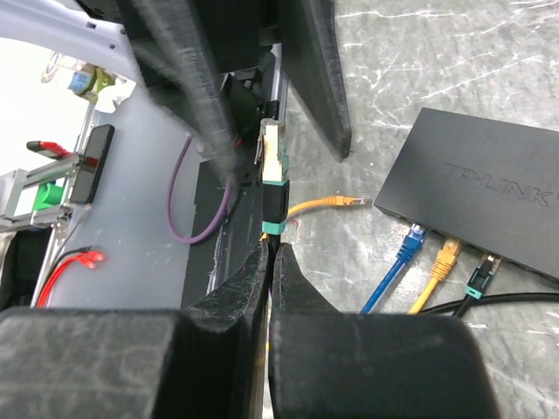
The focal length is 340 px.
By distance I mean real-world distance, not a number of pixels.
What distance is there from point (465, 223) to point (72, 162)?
0.75 meters

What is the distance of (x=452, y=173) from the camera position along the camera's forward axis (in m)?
0.28

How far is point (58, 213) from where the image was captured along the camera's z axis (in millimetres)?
692

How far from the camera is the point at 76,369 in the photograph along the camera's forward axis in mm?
31

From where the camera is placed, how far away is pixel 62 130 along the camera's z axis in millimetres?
877

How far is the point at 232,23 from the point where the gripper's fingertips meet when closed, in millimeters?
104

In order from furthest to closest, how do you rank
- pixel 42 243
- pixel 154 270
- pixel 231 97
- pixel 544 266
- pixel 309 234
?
pixel 42 243
pixel 154 270
pixel 231 97
pixel 309 234
pixel 544 266

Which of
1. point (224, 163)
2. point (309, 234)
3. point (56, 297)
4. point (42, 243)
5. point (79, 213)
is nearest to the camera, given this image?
point (224, 163)

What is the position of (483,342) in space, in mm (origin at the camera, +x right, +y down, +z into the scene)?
(146, 100, 251)

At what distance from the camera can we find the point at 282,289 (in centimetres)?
9.2

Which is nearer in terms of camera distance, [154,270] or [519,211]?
[519,211]

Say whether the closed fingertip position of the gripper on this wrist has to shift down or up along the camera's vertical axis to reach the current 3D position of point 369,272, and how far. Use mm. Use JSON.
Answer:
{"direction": "down", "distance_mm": 41}

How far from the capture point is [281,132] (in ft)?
0.42

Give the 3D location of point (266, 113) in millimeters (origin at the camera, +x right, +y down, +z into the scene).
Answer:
(-25, -123, 452)

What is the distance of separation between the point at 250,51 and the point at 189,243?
335 mm

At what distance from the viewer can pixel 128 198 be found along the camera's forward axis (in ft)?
1.94

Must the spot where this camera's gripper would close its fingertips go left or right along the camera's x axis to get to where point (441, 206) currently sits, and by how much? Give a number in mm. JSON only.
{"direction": "right", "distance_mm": 129}

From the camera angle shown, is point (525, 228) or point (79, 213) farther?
point (79, 213)

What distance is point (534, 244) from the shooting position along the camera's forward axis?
231mm

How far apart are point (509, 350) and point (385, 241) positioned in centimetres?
12.3

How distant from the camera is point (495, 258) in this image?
250mm

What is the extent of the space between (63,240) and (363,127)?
645 mm

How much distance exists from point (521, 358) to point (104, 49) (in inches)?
17.50

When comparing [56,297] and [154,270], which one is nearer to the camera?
[154,270]

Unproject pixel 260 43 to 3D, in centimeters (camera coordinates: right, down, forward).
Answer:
(-1.2, -8.0, 16.6)

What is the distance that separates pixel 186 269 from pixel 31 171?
611 mm

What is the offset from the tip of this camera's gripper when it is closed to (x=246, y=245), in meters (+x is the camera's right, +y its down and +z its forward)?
(-0.041, 0.026, 0.257)
